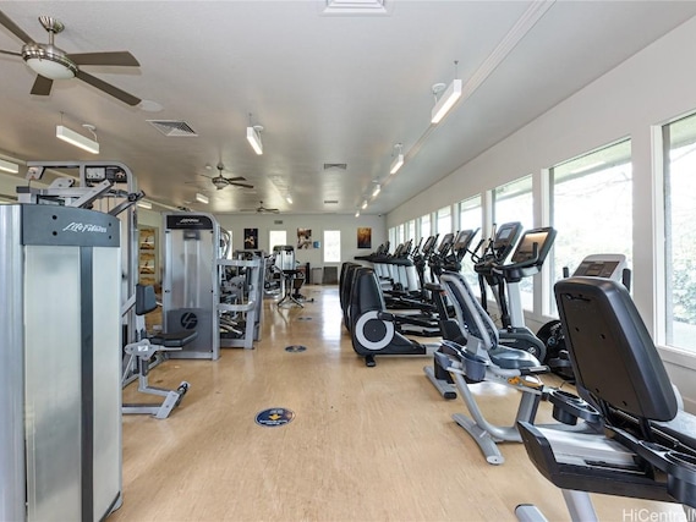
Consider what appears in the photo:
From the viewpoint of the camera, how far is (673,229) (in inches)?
117

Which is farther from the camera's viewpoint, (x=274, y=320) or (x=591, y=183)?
(x=274, y=320)

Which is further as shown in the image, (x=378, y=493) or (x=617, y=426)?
(x=378, y=493)

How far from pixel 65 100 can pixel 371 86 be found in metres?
3.64

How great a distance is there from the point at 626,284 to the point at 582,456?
1.88m

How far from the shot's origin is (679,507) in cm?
182

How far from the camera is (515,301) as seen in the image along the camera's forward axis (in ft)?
11.9

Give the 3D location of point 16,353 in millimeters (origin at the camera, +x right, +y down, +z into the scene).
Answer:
(-1062, 298, 1021)

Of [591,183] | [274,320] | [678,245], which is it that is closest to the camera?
[678,245]

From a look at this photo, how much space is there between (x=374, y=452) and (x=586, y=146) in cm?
379

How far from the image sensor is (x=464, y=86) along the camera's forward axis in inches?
144

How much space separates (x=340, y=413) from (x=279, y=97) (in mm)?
3411

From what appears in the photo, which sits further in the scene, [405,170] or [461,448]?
[405,170]

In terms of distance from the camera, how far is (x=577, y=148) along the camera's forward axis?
3.88 meters

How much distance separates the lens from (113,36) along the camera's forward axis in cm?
271

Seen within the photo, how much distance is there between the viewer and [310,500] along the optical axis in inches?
66.9

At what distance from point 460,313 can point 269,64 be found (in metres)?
2.82

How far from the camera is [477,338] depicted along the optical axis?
2.29 metres

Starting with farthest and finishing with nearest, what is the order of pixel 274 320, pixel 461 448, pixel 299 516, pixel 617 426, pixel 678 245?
pixel 274 320 → pixel 678 245 → pixel 461 448 → pixel 299 516 → pixel 617 426

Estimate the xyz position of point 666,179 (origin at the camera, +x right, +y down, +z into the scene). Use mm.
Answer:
(2719, -703, 3032)

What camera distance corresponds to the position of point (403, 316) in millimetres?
4346

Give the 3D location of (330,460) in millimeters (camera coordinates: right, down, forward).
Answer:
(-110, 1214, 2042)

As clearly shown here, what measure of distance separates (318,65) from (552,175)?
3289 millimetres
